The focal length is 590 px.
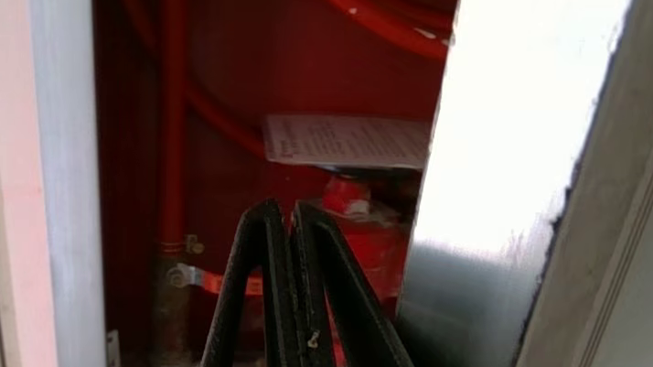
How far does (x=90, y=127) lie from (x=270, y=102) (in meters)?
0.23

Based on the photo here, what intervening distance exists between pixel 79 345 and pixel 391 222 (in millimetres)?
281

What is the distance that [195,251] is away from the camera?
1.713 ft

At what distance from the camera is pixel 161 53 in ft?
1.55

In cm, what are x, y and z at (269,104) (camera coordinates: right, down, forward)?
(-5.6, -7.4, 57.7)

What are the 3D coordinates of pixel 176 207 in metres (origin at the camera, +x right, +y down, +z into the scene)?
(-0.131, 0.021, 0.513)

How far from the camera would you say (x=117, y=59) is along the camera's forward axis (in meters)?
0.51

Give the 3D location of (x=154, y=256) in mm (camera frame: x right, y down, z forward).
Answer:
(-156, 66, 523)

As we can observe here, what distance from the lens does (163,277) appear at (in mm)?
517

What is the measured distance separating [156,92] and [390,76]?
22.3 centimetres

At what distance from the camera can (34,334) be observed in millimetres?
624

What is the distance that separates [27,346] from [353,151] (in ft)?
1.44

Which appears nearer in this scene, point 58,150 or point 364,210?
point 58,150

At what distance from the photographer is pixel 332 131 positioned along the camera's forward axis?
20.46 inches

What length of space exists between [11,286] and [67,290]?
28.0 centimetres

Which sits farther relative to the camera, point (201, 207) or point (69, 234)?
point (201, 207)

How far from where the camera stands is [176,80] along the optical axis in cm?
47.8

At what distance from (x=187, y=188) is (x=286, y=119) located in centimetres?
12.2

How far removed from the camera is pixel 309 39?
568mm

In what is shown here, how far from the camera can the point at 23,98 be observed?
0.54 m
